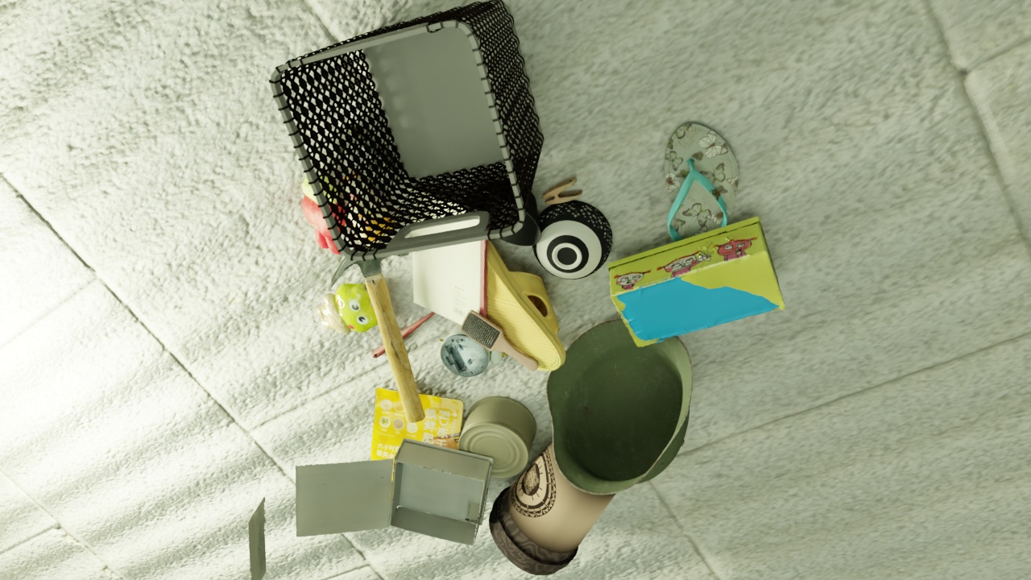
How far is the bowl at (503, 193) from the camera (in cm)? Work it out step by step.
Endpoints: (506, 182), (506, 242)
True size ≈ 8.7 cm
Size in pixels = 242 - 182 = 60 px
Focal length ≈ 740 px
Depth = focal length × true size / size in pixels = 740 × 8.7 / 60 = 107.3 cm
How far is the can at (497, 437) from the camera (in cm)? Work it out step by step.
Endpoints: (497, 395), (497, 478)
True size ≈ 14.5 cm
Size in pixels = 478 - 395 = 83 px
Depth = focal length × true size / size in pixels = 740 × 14.5 / 83 = 129.3 cm
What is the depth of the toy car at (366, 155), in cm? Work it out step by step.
Endpoints: (340, 153), (397, 153)
True size ≈ 8.4 cm
Size in pixels = 397 - 340 = 57 px
Depth = focal length × true size / size in pixels = 740 × 8.4 / 57 = 109.1 cm
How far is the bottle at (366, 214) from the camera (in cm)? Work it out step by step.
Endpoints: (364, 174), (364, 251)
True size ≈ 11.7 cm
Size in pixels = 251 - 174 = 77 px
Depth = focal length × true size / size in pixels = 740 × 11.7 / 77 = 112.4 cm
